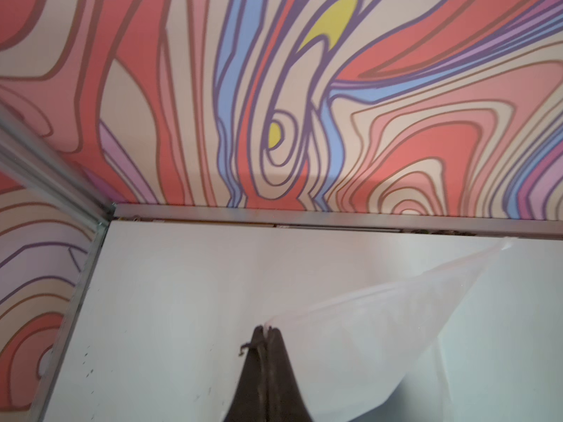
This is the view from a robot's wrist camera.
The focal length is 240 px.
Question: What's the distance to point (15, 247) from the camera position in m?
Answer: 0.23 m

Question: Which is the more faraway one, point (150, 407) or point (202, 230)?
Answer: Point (202, 230)

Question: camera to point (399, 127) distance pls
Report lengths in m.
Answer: 0.25 m

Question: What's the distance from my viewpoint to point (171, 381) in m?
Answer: 0.25 m

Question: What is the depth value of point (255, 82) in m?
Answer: 0.20 m

